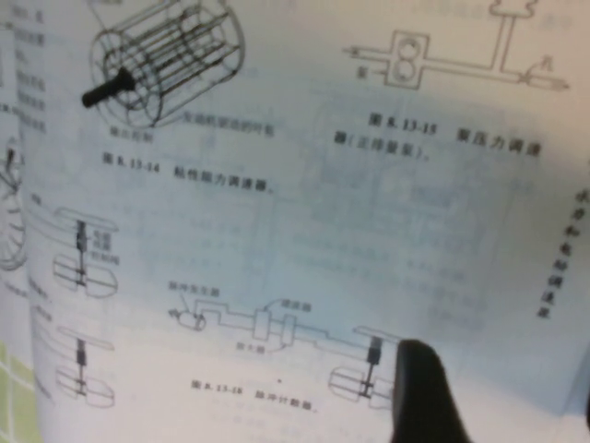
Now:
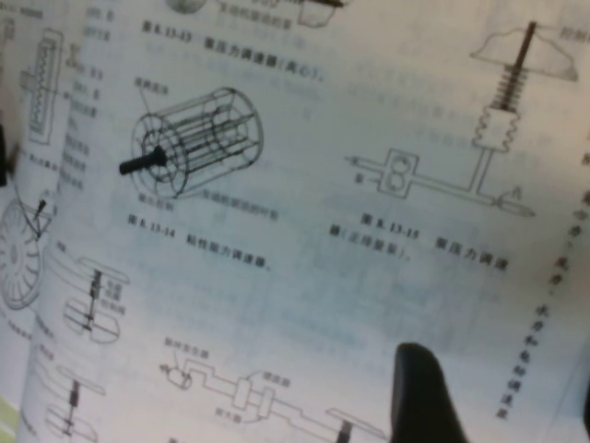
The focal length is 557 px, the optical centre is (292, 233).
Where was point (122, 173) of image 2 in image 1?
[86, 105]
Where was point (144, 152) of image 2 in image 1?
[107, 78]
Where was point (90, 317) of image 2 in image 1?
[82, 272]
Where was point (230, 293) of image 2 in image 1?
[233, 223]
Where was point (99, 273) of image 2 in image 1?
[82, 224]
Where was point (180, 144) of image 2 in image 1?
[147, 61]
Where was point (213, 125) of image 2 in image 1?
[182, 32]
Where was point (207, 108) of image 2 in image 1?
[172, 13]
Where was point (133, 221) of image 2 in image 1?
[109, 160]
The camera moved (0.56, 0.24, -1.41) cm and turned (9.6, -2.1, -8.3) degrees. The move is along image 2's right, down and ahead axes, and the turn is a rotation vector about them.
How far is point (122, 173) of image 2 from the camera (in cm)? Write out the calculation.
In image 1: (86, 105)
Lens distortion: small
With the camera's turn undone = (86, 105) rotated by (-9.6, 2.1, 8.3) degrees = (127, 176)
Shift in x = 127 - 122 = 5 px, too small to triangulate
Depth: about 14.7 cm
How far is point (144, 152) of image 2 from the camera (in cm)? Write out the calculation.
In image 1: (107, 78)
Lens distortion: small
With the camera's turn undone = (107, 78) rotated by (-9.6, 2.1, 8.3) degrees = (152, 154)
Shift in x = 152 - 144 = 8 px, too small to triangulate
Depth: about 14.4 cm
